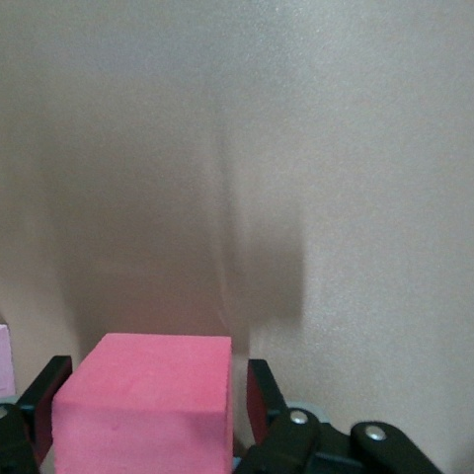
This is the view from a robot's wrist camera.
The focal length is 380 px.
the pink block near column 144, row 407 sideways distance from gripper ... left: 0.1 in
